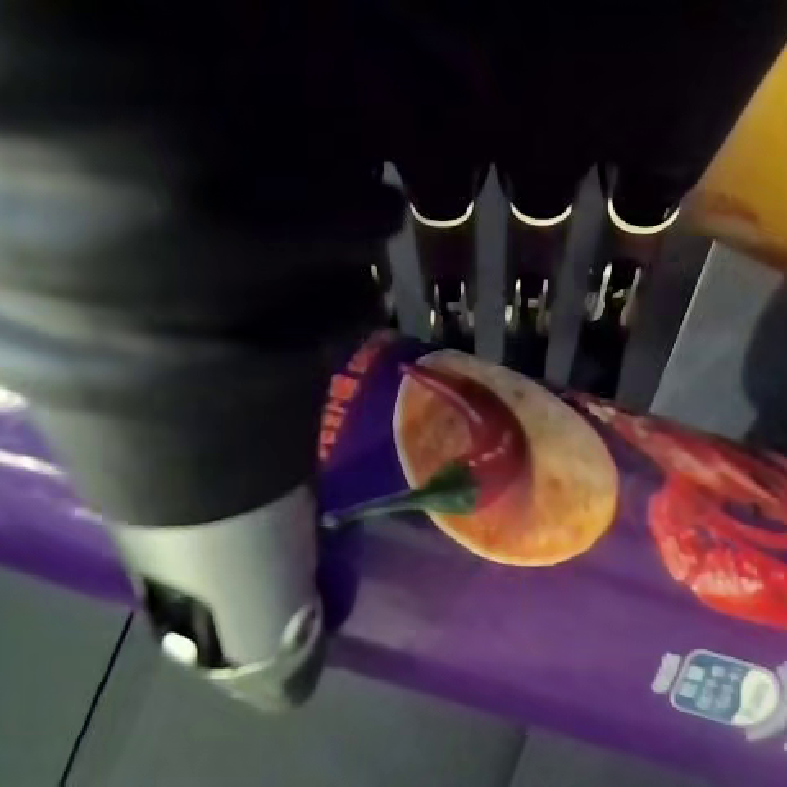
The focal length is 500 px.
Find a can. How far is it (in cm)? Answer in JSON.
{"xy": [653, 589], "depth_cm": 8.8}
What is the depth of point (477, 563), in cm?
8.8
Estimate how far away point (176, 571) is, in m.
0.07
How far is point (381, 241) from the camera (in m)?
0.06
